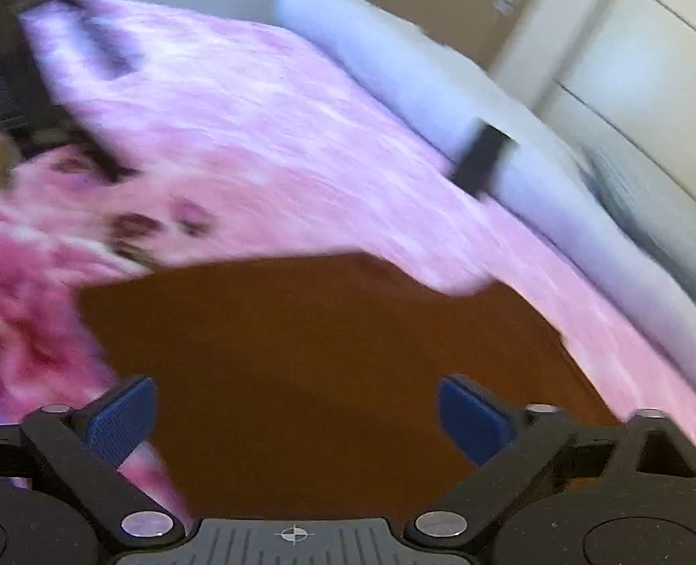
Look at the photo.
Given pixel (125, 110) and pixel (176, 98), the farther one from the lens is pixel (176, 98).
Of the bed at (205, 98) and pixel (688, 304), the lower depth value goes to the bed at (205, 98).
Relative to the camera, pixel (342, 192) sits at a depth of 55.7 centimetres.
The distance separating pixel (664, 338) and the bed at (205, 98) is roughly 80.6 centimetres.
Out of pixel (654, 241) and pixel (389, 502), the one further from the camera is pixel (654, 241).
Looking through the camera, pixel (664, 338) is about 73.7 centimetres away.
